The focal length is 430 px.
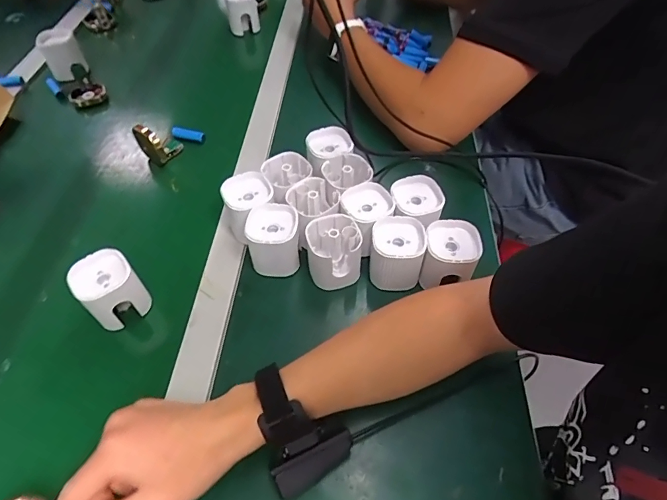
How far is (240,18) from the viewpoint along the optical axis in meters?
0.836

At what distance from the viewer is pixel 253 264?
488 millimetres

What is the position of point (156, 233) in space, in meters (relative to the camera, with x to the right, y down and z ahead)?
(-0.255, -0.024, 0.619)

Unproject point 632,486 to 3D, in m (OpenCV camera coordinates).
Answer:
(0.158, 0.125, 0.227)

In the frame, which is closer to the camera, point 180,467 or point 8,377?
point 180,467

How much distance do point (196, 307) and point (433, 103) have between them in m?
0.423

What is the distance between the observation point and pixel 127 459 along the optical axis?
0.283m

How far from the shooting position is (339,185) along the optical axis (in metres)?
0.500

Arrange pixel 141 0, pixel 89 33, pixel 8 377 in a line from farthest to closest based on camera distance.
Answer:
1. pixel 141 0
2. pixel 89 33
3. pixel 8 377

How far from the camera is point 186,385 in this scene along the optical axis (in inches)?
16.68

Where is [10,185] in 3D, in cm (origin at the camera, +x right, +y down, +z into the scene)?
(-45.5, -9.1, 60.5)

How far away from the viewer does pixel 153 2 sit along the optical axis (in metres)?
1.010

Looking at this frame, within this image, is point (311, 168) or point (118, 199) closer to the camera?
point (311, 168)

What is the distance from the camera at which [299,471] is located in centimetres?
34.2

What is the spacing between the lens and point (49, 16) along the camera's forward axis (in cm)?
100.3

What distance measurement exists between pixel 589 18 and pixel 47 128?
30.70 inches

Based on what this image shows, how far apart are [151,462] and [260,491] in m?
0.104

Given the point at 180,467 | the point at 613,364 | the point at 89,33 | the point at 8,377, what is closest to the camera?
the point at 613,364

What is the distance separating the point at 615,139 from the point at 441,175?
12.96 inches

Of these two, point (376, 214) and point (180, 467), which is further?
point (376, 214)

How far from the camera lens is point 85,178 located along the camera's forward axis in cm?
61.7

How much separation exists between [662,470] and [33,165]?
2.541 feet

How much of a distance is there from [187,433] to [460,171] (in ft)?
1.489
